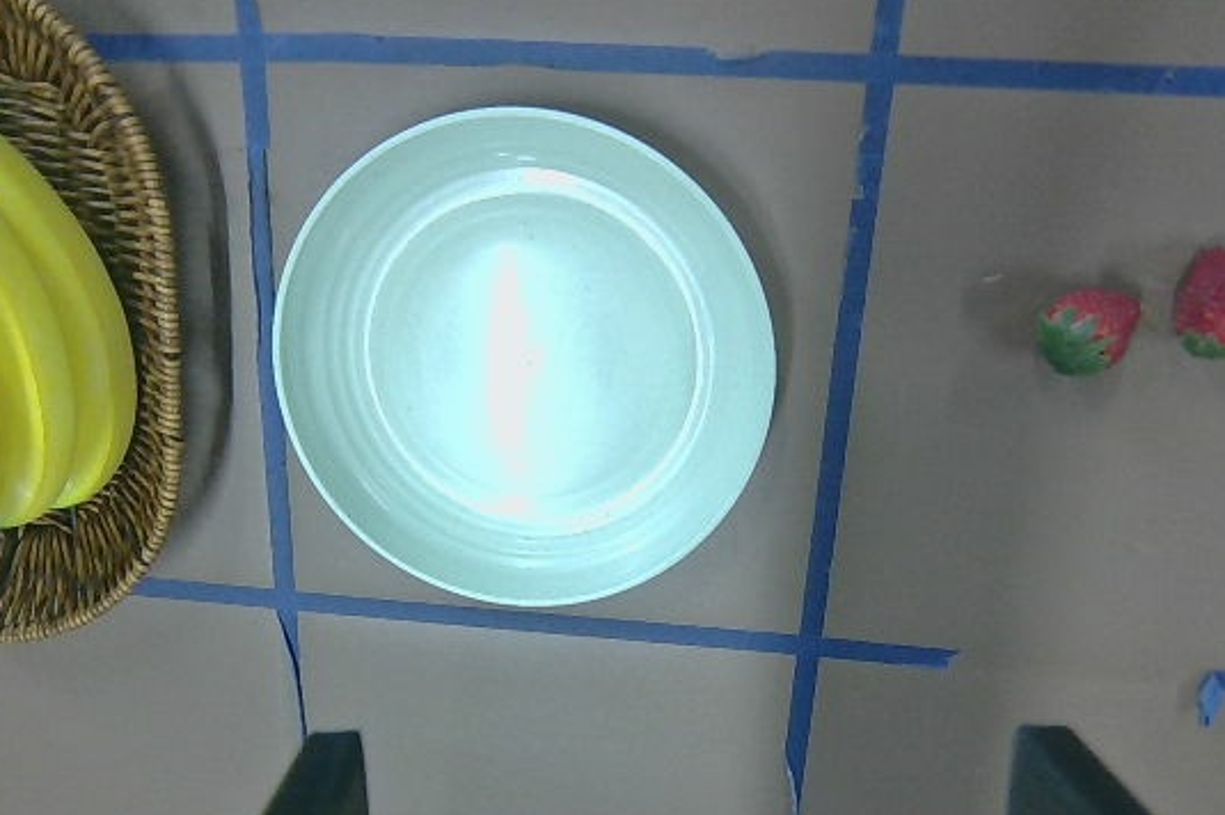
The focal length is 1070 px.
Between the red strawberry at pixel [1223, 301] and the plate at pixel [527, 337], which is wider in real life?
plate

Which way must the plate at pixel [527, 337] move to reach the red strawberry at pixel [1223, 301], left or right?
right

